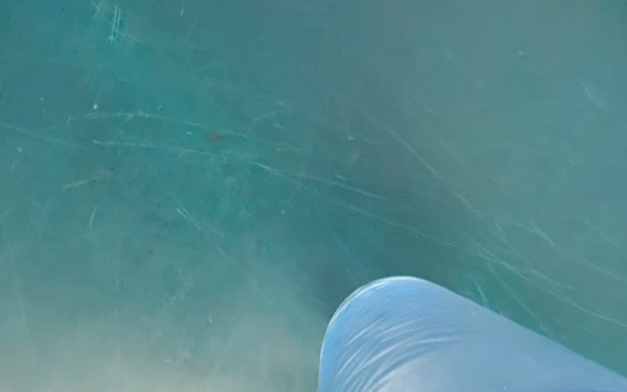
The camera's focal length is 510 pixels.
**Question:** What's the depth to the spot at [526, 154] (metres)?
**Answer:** about 0.267 m

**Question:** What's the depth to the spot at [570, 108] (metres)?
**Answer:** about 0.273 m

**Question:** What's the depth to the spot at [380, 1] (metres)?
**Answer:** about 0.248 m

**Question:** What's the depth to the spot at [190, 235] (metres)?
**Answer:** about 0.228 m

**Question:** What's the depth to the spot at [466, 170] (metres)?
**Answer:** about 0.259 m

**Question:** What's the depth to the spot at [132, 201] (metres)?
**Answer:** about 0.222 m

